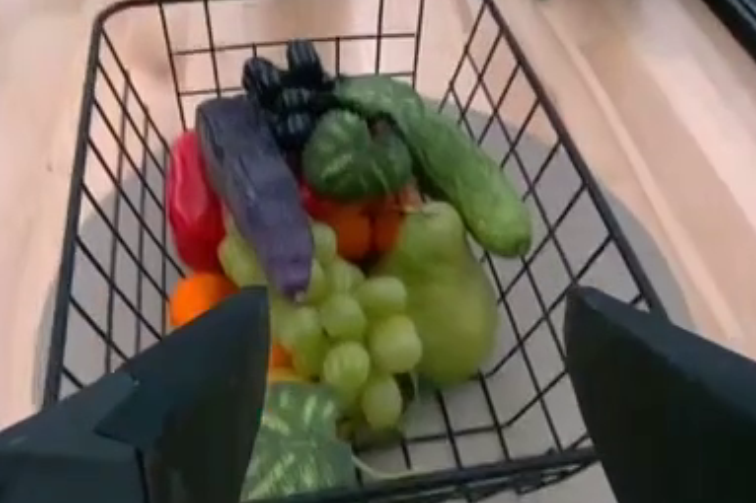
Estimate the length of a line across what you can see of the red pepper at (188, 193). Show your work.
True size ~ 7.3 cm
Endpoints: (175, 145), (211, 270)
Apparent size = sqrt((211 - 175)**2 + (270 - 145)**2) = 130 px
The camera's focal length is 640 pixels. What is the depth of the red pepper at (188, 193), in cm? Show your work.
Distance from the camera = focal length * true size / apparent size = 640 * 7.3 / 130 = 35.9 cm
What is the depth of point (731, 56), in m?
0.556
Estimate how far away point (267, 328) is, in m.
0.105
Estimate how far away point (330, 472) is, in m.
0.230
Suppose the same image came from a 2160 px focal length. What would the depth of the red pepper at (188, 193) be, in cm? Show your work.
Distance from the camera = focal length * true size / apparent size = 2160 * 7.3 / 130 = 121.3 cm
